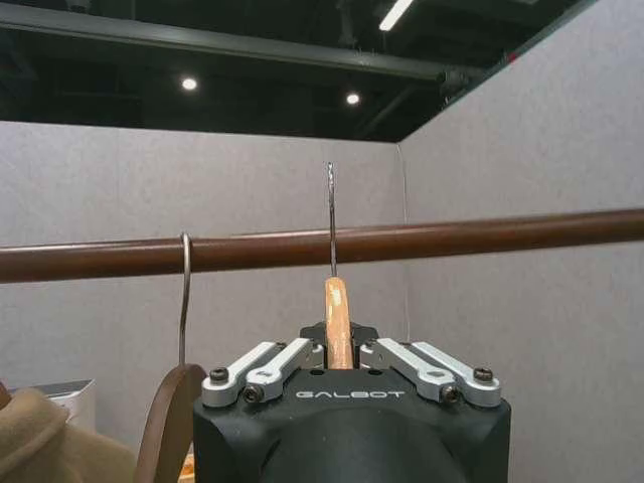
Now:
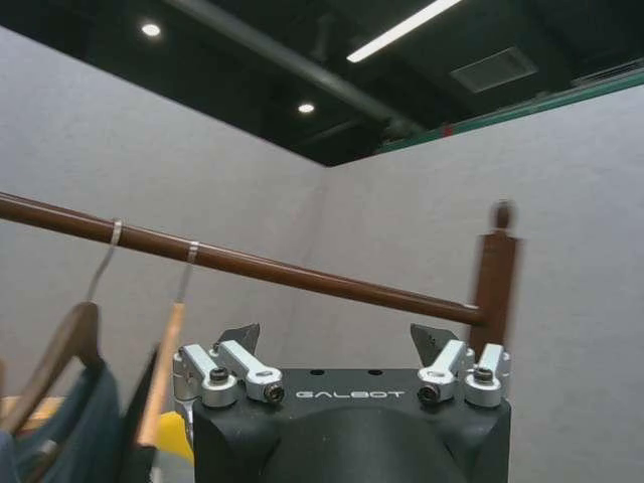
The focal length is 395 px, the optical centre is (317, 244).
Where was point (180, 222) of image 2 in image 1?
hidden
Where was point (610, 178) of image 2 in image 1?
out of view
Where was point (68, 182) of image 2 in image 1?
hidden
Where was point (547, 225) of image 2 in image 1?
out of view
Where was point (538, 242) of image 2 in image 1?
out of view
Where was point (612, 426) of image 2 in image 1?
out of view
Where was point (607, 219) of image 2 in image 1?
out of view
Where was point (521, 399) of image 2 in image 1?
out of view
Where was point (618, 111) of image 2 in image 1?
out of view
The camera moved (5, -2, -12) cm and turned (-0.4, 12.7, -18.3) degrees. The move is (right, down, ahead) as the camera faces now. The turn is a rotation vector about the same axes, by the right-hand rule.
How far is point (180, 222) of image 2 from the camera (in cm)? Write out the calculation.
Same point in image 1: hidden, so can't triangulate
Depth by eye ≈ 151.3 cm
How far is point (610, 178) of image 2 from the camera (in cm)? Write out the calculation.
Same point in image 1: out of view, so can't triangulate
Depth by eye ≈ 93.4 cm
